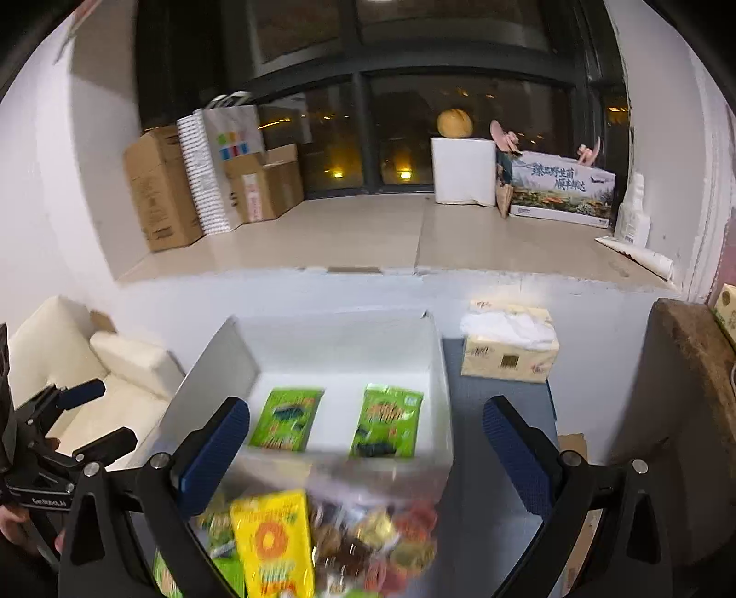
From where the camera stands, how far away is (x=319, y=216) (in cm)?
70.7

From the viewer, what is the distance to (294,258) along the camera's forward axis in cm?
49.8

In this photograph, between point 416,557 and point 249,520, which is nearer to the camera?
point 416,557

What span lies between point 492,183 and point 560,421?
0.606 meters

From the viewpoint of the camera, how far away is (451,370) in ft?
1.325

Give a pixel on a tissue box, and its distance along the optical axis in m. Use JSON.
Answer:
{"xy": [508, 350], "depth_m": 0.333}

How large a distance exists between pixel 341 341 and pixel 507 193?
1.595 feet

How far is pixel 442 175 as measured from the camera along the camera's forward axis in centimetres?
63.1

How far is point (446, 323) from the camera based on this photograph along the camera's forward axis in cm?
44.6

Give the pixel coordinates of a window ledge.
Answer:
(368, 239)

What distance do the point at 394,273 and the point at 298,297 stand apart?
0.176 metres

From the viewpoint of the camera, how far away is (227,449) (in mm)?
86

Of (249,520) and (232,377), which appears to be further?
(232,377)

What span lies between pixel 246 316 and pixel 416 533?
1.136 feet

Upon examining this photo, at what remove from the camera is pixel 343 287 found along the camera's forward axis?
0.452m

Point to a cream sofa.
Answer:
(69, 359)

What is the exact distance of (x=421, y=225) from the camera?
56.0 cm

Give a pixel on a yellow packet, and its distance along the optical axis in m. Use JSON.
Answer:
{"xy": [274, 543], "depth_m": 0.194}

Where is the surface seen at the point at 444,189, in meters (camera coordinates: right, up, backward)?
(0.209, 0.327, -0.651)

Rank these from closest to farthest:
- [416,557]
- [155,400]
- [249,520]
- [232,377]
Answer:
1. [416,557]
2. [249,520]
3. [232,377]
4. [155,400]

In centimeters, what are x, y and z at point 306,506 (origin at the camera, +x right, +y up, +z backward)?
(-5.6, -18.6, -23.1)

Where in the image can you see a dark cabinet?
(690, 414)

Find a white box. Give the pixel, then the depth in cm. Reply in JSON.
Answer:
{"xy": [341, 345], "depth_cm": 39.3}
